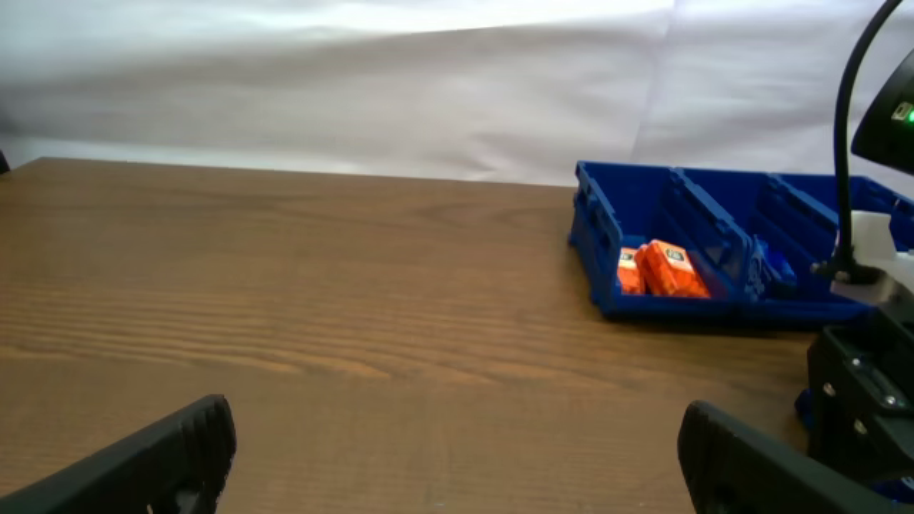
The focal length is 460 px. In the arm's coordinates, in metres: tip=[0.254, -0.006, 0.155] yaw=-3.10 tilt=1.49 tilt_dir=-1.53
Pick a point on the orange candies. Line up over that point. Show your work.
Orange candies: pixel (664, 269)
Going straight down, the gripper lands: below the picture
Offset right in the picture ≈ 0.167 m
Offset up in the picture ≈ 0.263 m
Picture right, in the arm's axes = (cos(yaw), sin(yaw)) = (cos(-3.10), sin(-3.10)) = (-0.999, -0.042)
Picture up, in the arm's axes = (-sin(yaw), cos(yaw)) = (0.042, -0.999)
Move = offset right * picture right + offset up * picture up = 0.167 * (-0.999, -0.042) + 0.263 * (0.042, -0.999) = (-0.156, -0.270) m
New position = tip + move = (0.254, -0.006) + (-0.156, -0.270) = (0.098, -0.276) m
Distance to move = sqrt((-0.156)^2 + (-0.270)^2) = 0.312 m
Already lined up (within 0.02 m)? 0.312 >= 0.02, so no
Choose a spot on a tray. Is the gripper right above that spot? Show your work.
Tray: pixel (593, 234)
Going straight down, the gripper lands: below the picture
Offset right in the picture ≈ 0.116 m
Offset up in the picture ≈ 0.302 m
Picture right, in the arm's axes = (cos(yaw), sin(yaw)) = (cos(-3.10), sin(-3.10)) = (-0.999, -0.042)
Picture up, in the arm's axes = (-sin(yaw), cos(yaw)) = (0.042, -0.999)
Move = offset right * picture right + offset up * picture up = 0.116 * (-0.999, -0.042) + 0.302 * (0.042, -0.999) = (-0.103, -0.307) m
New position = tip + move = (0.254, -0.006) + (-0.103, -0.307) = (0.151, -0.313) m
Distance to move = sqrt((-0.103)^2 + (-0.307)^2) = 0.324 m
Lined up (within 0.02 m)? 0.324 >= 0.02, so no
